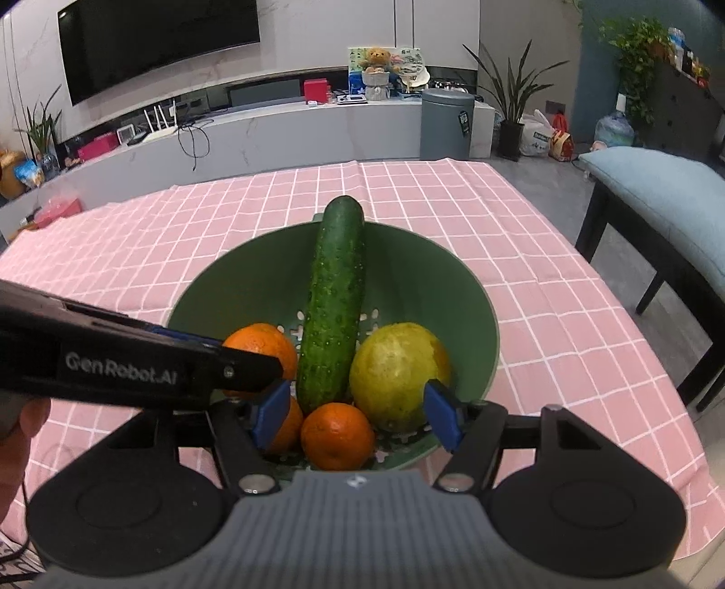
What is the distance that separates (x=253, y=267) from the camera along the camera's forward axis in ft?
0.82

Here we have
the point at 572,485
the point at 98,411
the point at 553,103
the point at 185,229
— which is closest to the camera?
the point at 572,485

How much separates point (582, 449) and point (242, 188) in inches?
22.33

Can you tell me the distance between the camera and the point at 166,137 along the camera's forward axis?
1391 mm

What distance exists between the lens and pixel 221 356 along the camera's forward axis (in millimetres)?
119

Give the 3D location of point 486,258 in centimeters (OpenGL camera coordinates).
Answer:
(14.1, 5.1, -35.3)

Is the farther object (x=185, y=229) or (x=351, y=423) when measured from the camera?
(x=185, y=229)

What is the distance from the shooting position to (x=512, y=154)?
1.72m

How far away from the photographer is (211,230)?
42.4cm

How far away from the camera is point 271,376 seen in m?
0.15

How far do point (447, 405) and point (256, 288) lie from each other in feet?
0.63

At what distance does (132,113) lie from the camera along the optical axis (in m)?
1.44

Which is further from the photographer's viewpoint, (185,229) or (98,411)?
(185,229)

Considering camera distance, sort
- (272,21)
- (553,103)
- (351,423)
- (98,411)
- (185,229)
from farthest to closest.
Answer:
(553,103), (272,21), (185,229), (98,411), (351,423)

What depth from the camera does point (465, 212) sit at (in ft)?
1.41

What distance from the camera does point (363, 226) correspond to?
23.7 cm

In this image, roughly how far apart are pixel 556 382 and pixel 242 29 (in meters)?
1.90

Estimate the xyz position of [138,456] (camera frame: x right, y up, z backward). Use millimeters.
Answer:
(-47, -33, -57)

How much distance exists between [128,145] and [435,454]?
208.4 cm

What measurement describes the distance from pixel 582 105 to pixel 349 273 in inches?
99.54

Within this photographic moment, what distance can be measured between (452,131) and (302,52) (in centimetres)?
91.4

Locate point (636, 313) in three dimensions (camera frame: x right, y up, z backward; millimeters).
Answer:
(899, -26, -823)

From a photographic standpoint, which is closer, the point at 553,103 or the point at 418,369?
the point at 418,369
